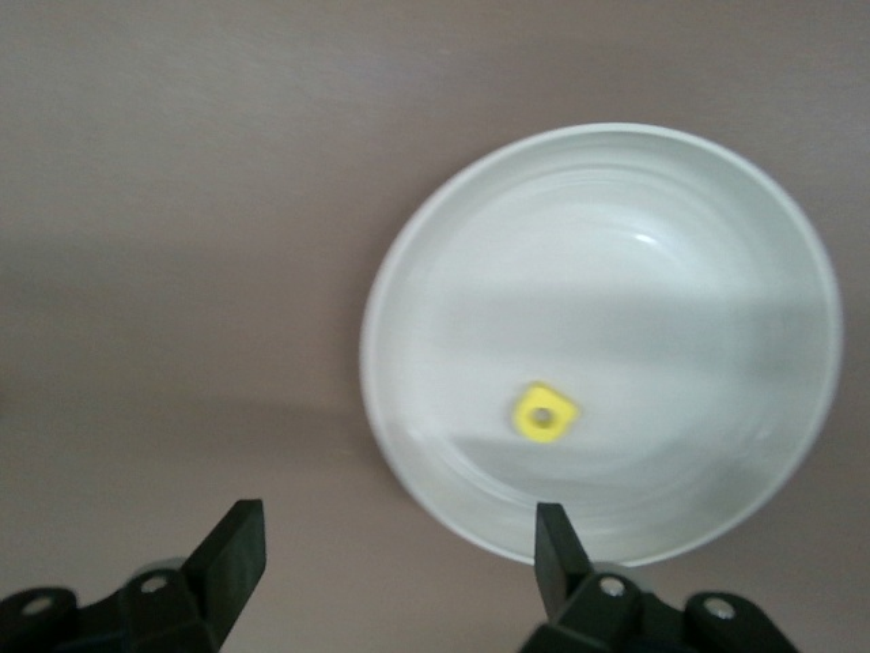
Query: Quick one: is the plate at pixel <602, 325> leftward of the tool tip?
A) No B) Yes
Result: A
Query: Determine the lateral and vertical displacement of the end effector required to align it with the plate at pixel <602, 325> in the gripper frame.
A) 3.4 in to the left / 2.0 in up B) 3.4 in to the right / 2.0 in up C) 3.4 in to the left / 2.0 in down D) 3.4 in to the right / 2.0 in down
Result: B
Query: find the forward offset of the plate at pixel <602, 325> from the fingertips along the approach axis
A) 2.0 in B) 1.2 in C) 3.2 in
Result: C
